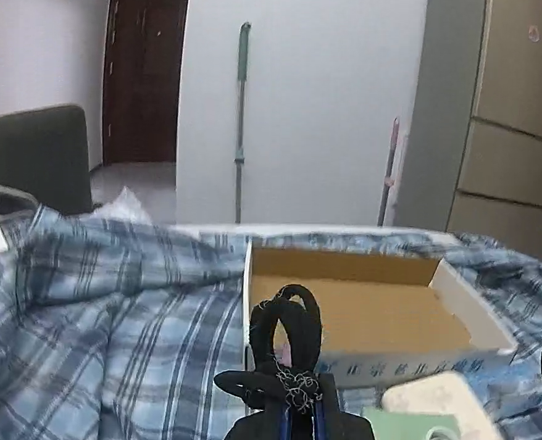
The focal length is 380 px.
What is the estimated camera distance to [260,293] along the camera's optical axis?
1.302ft

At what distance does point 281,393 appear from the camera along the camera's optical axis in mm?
96

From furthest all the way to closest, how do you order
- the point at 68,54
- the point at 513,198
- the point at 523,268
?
the point at 68,54 > the point at 513,198 > the point at 523,268

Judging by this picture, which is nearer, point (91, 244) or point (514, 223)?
point (91, 244)

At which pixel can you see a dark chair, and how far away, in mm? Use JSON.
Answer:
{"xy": [36, 157], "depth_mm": 896}

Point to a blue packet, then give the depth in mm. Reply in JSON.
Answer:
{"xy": [505, 386], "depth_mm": 241}

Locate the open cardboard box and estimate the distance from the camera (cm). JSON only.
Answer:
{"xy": [350, 305], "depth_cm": 39.3}

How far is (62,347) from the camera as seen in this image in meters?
0.269

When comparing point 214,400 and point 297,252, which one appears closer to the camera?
point 214,400

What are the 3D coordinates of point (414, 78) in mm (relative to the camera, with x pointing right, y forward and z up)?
(583, 1448, 621)

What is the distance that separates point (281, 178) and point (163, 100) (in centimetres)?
279.3

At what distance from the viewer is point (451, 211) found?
115.6 cm

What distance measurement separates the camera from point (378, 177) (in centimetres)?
158.6

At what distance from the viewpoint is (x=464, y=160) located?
1.092 m

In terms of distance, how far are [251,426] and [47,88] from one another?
3180mm

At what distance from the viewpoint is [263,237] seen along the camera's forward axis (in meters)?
0.548

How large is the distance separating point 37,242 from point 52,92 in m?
2.968

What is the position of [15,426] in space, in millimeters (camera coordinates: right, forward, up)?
(-189, 196, -135)

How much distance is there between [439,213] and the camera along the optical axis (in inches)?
49.04

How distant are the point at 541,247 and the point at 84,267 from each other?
4.993 ft
